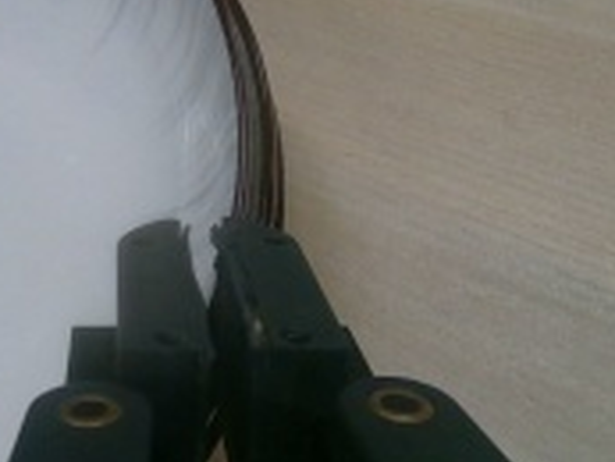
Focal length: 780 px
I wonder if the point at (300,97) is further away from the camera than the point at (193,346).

Yes

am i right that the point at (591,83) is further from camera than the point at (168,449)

Yes

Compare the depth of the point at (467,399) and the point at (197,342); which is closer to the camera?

The nearer one is the point at (197,342).

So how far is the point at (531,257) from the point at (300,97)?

Just about 59 mm.

